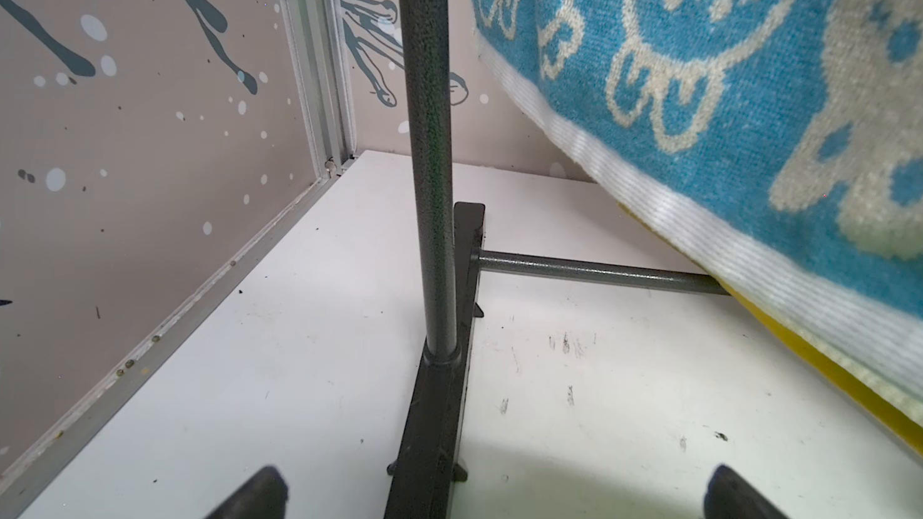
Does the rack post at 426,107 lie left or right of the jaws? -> left
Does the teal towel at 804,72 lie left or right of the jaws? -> right
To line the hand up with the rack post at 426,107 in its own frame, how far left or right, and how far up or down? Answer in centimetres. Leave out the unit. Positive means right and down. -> (-2.4, -6.0)
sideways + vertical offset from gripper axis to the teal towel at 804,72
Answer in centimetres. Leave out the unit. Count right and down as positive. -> (10.0, -7.3)
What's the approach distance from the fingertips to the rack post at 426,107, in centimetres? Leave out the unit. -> 9.7
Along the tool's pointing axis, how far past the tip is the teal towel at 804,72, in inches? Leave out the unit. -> 3.2
